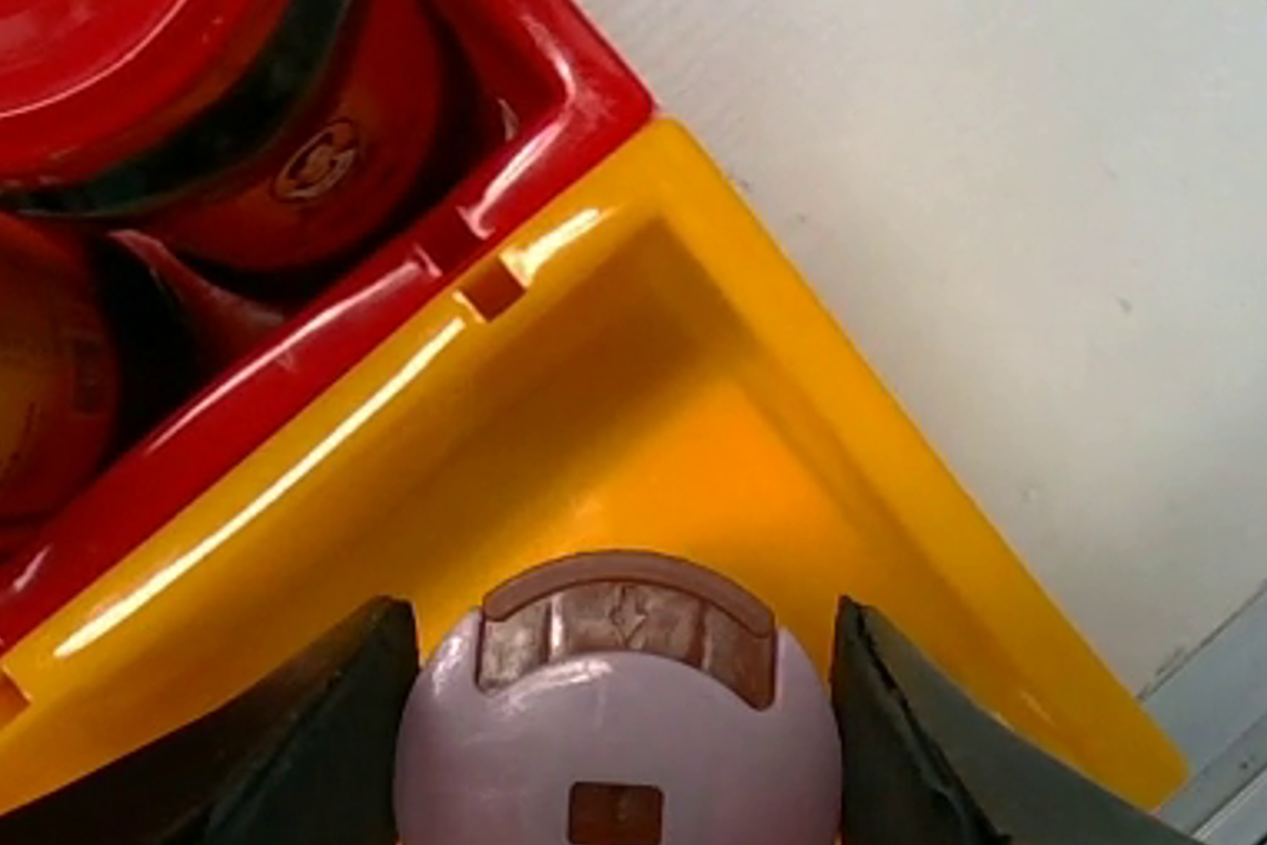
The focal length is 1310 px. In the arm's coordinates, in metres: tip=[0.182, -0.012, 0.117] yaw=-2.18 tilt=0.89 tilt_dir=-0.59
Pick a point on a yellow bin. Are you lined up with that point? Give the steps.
Yellow bin: pixel (733, 420)
Spot straight below the gripper: (627, 637)
Offset right in the picture ≈ 0.013 m
Offset up in the picture ≈ 0.031 m
Picture right, in the arm's axes = (cos(yaw), sin(yaw)) = (cos(-2.18), sin(-2.18)) = (-0.572, -0.820)
Picture up, in the arm's axes = (-sin(yaw), cos(yaw)) = (0.820, -0.572)
Move = offset right × picture right + offset up × picture up = 0.013 × (-0.572, -0.820) + 0.031 × (0.820, -0.572) = (0.018, -0.028) m
New position = tip + move = (0.182, -0.012) + (0.018, -0.028) = (0.200, -0.040) m
Length of the move = √(0.018² + (-0.028)²) = 0.033 m
Lined up (within 0.02 m)? 0.033 ≥ 0.02, so no
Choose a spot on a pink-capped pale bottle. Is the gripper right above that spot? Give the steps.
Pink-capped pale bottle: pixel (620, 800)
Spot straight below the gripper: (627, 637)
Offset right in the picture ≈ 0.001 m
Offset up in the picture ≈ -0.013 m
Picture right, in the arm's axes = (cos(yaw), sin(yaw)) = (cos(-2.18), sin(-2.18)) = (-0.572, -0.820)
Picture up, in the arm's axes = (-sin(yaw), cos(yaw)) = (0.820, -0.572)
Move = offset right × picture right + offset up × picture up = 0.001 × (-0.572, -0.820) + (-0.013) × (0.820, -0.572) = (-0.011, 0.007) m
New position = tip + move = (0.182, -0.012) + (-0.011, 0.007) = (0.171, -0.005) m
Length of the move = √((-0.011)² + 0.007²) = 0.013 m
Lined up (within 0.02 m)? 0.013 < 0.02, so yes
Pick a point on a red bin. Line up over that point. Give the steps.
Red bin: pixel (523, 101)
Spot straight below the gripper: (627, 637)
Offset right in the picture ≈ -0.020 m
Offset up in the picture ≈ 0.075 m
Picture right, in the arm's axes = (cos(yaw), sin(yaw)) = (cos(-2.18), sin(-2.18)) = (-0.572, -0.820)
Picture up, in the arm's axes = (-sin(yaw), cos(yaw)) = (0.820, -0.572)
Move = offset right × picture right + offset up × picture up = -0.020 × (-0.572, -0.820) + 0.075 × (0.820, -0.572) = (0.073, -0.026) m
New position = tip + move = (0.182, -0.012) + (0.073, -0.026) = (0.255, -0.038) m
Length of the move = √(0.073² + (-0.026)²) = 0.077 m
Lined up before the move (within 0.02 m)? 0.077 ≥ 0.02, so no
